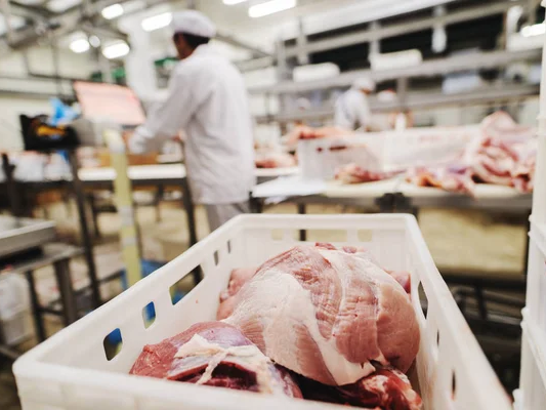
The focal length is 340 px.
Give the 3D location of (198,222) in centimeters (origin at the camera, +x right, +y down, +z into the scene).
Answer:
(-130, 31, 582)

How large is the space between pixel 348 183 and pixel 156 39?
1047cm

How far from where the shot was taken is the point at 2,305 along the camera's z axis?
243 cm

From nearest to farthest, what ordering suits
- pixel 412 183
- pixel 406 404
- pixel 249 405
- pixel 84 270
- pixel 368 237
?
1. pixel 249 405
2. pixel 406 404
3. pixel 412 183
4. pixel 368 237
5. pixel 84 270

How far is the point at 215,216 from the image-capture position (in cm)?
248

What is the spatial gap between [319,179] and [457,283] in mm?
1136

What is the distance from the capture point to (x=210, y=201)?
7.96 ft

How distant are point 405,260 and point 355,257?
336 mm

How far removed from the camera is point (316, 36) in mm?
8206

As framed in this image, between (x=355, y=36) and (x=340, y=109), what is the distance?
1.81 meters

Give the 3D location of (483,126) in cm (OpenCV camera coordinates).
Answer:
(159, -59, 262)

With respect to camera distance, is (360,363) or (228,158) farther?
(228,158)

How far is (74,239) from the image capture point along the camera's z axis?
5.01 meters

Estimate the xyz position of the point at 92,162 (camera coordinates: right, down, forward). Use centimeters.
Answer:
(-260, -61, 481)

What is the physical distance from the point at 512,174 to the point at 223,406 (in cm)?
211

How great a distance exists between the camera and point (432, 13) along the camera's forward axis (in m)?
7.30

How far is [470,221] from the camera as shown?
16.7 feet

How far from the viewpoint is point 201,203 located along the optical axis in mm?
2429

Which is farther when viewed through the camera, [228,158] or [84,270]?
[84,270]

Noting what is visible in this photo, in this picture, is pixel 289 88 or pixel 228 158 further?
pixel 289 88

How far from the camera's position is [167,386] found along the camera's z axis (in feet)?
1.18

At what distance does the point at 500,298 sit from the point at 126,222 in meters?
2.46

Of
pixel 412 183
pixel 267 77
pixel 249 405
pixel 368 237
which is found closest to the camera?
pixel 249 405
